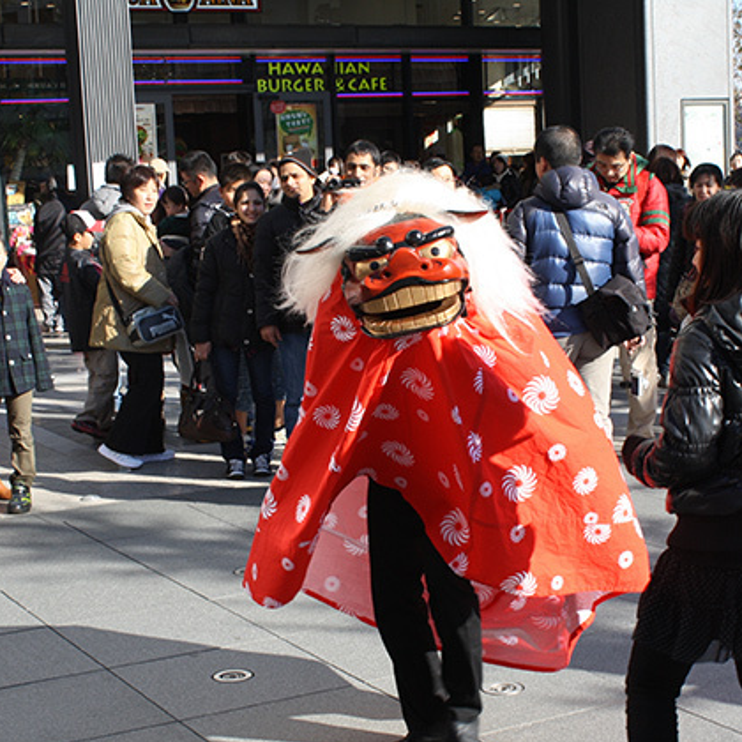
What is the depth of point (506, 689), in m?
4.35
